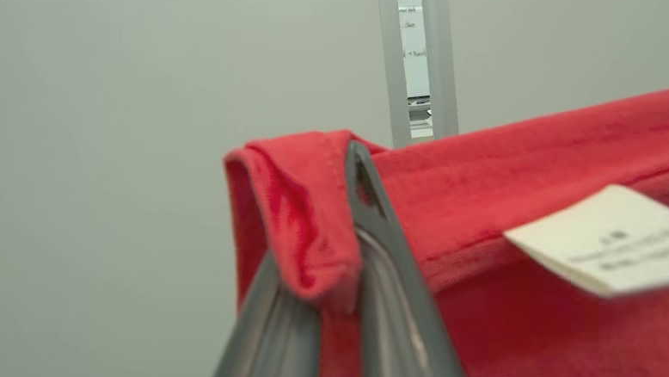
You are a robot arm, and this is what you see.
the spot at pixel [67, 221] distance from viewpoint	568 mm
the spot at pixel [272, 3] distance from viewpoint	564 mm
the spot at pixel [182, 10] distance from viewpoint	544 mm
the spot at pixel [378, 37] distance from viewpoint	598 mm
